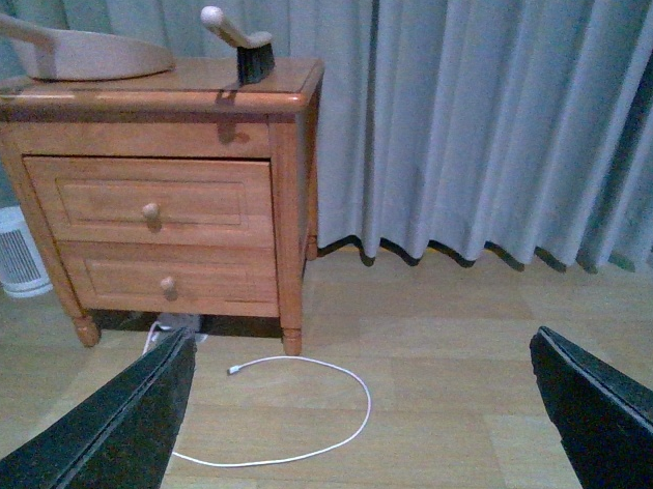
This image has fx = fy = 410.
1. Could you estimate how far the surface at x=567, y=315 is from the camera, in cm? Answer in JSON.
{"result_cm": 91.9}
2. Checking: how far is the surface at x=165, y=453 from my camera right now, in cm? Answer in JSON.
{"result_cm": 8.7}
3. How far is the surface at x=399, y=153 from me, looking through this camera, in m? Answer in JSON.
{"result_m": 0.936}
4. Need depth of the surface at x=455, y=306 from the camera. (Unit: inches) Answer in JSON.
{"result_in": 37.3}
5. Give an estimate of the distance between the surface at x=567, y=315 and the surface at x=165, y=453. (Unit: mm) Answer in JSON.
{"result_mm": 1018}
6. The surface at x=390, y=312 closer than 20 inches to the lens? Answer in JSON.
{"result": false}
